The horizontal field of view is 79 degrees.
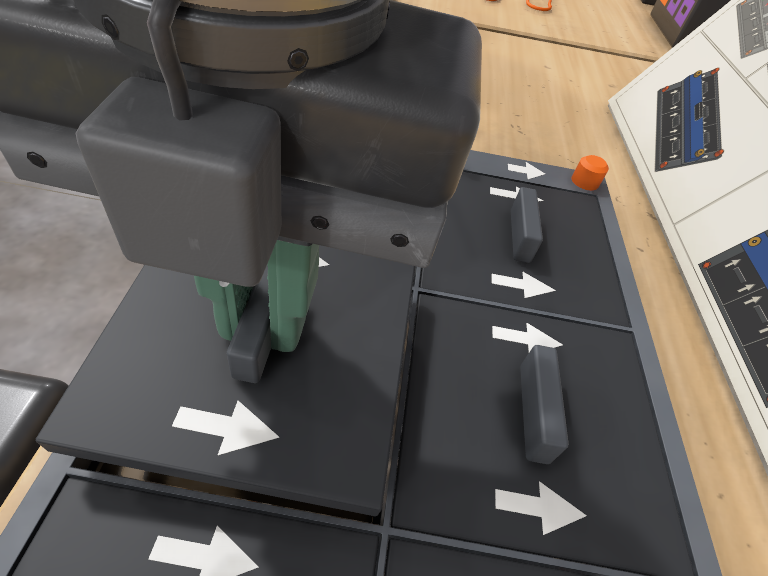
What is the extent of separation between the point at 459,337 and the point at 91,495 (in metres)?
0.181

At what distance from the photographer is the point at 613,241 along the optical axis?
325 millimetres

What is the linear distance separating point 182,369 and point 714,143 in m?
0.410

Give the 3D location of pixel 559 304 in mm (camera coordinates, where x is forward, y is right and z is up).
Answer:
(281, 106, -10)

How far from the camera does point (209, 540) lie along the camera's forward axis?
17.9 centimetres

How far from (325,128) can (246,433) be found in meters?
0.128

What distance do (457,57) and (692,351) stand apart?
0.913 feet

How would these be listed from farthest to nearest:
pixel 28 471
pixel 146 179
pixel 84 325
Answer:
pixel 84 325 > pixel 28 471 > pixel 146 179

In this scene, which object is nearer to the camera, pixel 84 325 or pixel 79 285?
pixel 84 325

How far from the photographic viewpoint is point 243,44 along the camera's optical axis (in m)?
0.079

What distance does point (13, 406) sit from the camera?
310mm

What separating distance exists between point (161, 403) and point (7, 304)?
1.338 metres

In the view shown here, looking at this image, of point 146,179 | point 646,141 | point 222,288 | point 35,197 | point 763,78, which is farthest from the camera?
point 35,197

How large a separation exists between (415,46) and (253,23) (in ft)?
0.127

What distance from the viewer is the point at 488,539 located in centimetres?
19.1

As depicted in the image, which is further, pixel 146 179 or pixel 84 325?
pixel 84 325

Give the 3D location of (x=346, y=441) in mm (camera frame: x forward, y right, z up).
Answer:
(184, -15, -60)

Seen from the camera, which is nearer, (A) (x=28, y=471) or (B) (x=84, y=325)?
(A) (x=28, y=471)

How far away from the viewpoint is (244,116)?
0.090 metres

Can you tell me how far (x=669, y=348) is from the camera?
11.60 inches

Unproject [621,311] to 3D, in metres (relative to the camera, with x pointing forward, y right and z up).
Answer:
(0.284, 0.144, -0.014)

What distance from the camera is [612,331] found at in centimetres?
27.3

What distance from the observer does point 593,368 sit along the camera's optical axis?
9.99 inches
